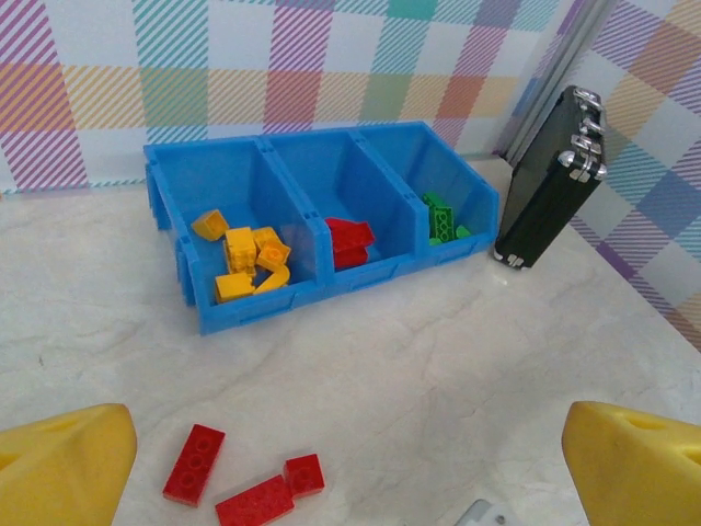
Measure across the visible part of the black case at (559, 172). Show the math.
True size ≈ 29.0 cm
Endpoints: (503, 262), (601, 106)
Size in the image = √((601 − 503)² + (262 − 106)²) = 184 px
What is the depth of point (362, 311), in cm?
57.9
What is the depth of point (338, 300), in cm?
58.2
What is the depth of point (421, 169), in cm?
76.1
